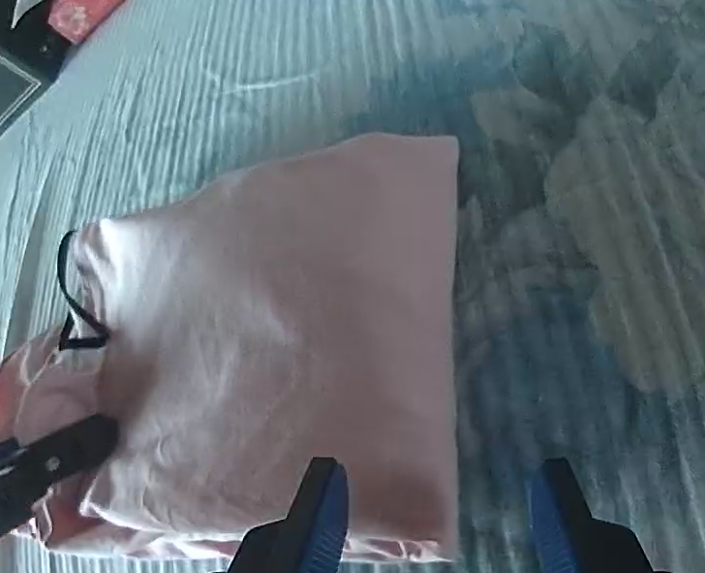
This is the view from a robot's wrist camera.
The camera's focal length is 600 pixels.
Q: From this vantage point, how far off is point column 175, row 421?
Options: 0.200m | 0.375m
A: 0.200m
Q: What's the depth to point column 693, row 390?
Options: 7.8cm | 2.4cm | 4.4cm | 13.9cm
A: 13.9cm
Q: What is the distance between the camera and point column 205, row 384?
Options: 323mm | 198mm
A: 198mm
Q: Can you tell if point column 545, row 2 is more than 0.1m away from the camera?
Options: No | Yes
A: Yes
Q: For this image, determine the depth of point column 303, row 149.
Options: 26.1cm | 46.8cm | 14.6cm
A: 26.1cm
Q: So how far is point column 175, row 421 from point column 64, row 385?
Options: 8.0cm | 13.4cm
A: 8.0cm
